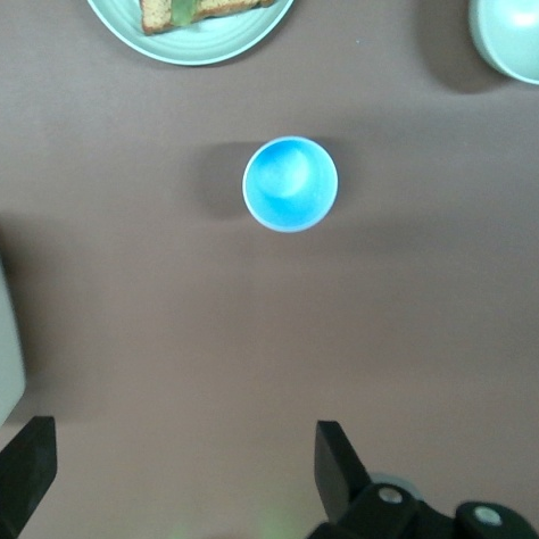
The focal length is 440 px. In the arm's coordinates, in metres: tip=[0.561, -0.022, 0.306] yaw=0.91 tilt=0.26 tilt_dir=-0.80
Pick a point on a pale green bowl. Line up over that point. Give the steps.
Pale green bowl: at (524, 36)
Going straight down, the gripper lands at: (214, 235)
Gap right in the picture ≈ 0.270 m
Gap up in the picture ≈ 0.178 m
Picture right, in the arm's axes = (cos(yaw), sin(yaw)) = (cos(0.91), sin(0.91)) = (0.614, 0.790)
Picture up, in the arm's axes = (-sin(yaw), cos(yaw)) = (-0.790, 0.614)
Move = gap right · picture right + gap up · picture up = 0.270 · (0.614, 0.790) + 0.178 · (-0.790, 0.614) = (0.025, 0.323) m
New position = tip + move = (0.561, -0.022) + (0.025, 0.323) = (0.586, 0.301) m
Distance to move = √(0.025² + 0.323²) = 0.324 m
Lined up to begin with (within 0.02 m)? 0.324 ≥ 0.02, so no
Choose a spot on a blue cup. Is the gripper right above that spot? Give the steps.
Blue cup: at (290, 179)
Going straight down, the gripper lands at: (214, 235)
Gap right in the picture ≈ 0.076 m
Gap up in the picture ≈ 0.059 m
Picture right, in the arm's axes = (cos(yaw), sin(yaw)) = (cos(0.91), sin(0.91)) = (0.614, 0.790)
Picture up, in the arm's axes = (-sin(yaw), cos(yaw)) = (-0.790, 0.614)
Move = gap right · picture right + gap up · picture up = 0.076 · (0.614, 0.790) + 0.059 · (-0.790, 0.614) = (0.000, 0.096) m
New position = tip + move = (0.561, -0.022) + (0.000, 0.096) = (0.561, 0.074) m
Distance to move = √(0.000² + 0.096²) = 0.096 m
Lined up (within 0.02 m)? 0.096 ≥ 0.02, so no
